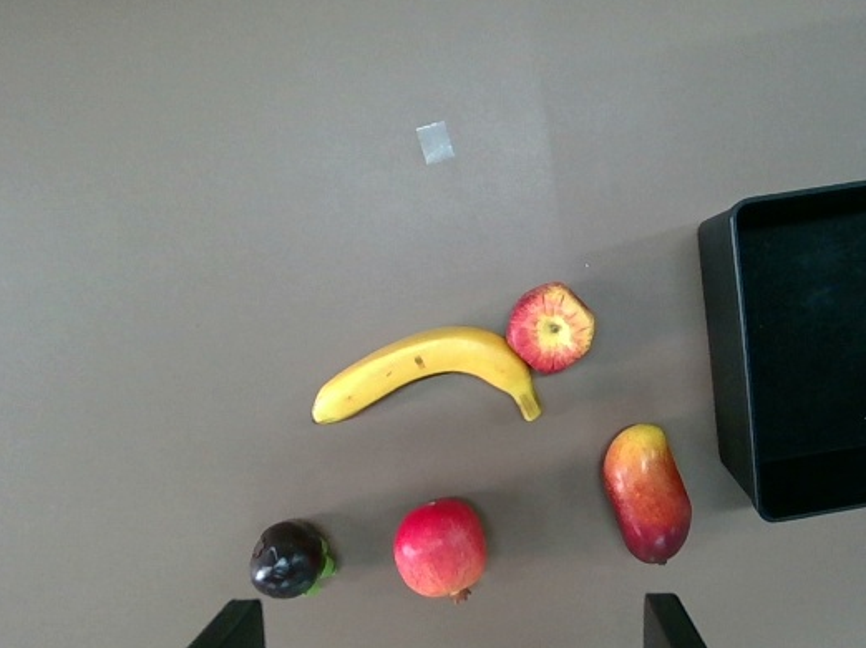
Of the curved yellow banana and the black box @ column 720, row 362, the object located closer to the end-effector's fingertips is the curved yellow banana.
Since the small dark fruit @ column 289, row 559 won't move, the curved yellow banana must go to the left in the image to meet it.
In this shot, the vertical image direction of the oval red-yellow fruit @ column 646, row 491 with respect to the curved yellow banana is down.
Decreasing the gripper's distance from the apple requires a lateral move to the right.
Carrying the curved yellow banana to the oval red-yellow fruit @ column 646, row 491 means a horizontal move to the right in the frame.
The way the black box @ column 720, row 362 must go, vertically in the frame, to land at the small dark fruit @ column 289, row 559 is down.
